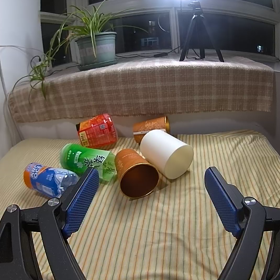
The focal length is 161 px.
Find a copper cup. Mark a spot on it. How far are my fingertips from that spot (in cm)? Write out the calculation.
Where the fingertips would meet: at (153, 169), depth ≈ 12.9 cm
Copper cup: at (137, 174), depth ≈ 30.3 cm
Forward = object depth - fingertip depth = 30.3 - 12.9 = 17.4 cm
Right of the fingertips ≈ -2.9 cm
Down from the fingertips ≈ 5.9 cm
Distance = √(forward² + right² + down²) = √(17.4² + (-2.9)² + 5.9²) = 18.6 cm
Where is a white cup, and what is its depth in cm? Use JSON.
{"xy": [166, 157], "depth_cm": 27.7}
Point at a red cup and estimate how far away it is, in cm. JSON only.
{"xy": [97, 132], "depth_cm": 38.1}
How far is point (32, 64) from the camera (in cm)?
58.1
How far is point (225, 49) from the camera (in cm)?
101.2
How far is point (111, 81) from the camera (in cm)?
40.8
